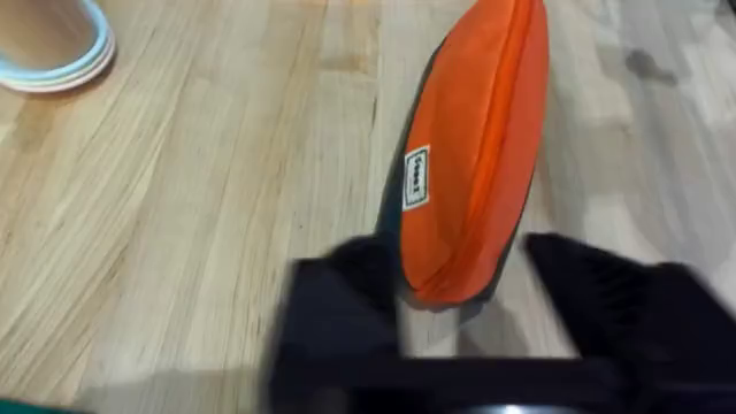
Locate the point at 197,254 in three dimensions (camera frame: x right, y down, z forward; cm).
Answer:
(-9.9, 2.6, 24.8)

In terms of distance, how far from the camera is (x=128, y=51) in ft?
0.99

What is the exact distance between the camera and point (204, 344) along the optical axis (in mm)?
227

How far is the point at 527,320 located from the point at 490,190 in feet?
0.35

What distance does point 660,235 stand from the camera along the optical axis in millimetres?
308

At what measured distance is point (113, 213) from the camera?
0.820 ft

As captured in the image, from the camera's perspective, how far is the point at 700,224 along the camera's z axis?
0.32m

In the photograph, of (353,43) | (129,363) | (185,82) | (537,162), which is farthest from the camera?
(353,43)

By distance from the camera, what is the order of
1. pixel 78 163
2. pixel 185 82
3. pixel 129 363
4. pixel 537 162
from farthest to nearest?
pixel 537 162 → pixel 185 82 → pixel 78 163 → pixel 129 363

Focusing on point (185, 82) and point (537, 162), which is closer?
point (185, 82)

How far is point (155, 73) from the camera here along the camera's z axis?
0.30m

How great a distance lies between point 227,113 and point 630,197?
305 mm

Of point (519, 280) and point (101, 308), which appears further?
point (519, 280)

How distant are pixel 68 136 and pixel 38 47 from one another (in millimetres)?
53

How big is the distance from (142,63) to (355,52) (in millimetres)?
158

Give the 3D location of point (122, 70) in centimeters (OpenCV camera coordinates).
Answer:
(-17.0, -9.9, 29.4)

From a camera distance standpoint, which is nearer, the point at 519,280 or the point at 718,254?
the point at 519,280

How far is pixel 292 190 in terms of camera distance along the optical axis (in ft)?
0.90

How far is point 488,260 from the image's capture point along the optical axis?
223mm

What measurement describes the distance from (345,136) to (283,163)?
0.163 ft

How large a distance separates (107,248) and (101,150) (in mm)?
68

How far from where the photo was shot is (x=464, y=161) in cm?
21.5

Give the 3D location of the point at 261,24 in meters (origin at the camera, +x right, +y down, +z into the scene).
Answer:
(-0.082, -0.148, 0.333)
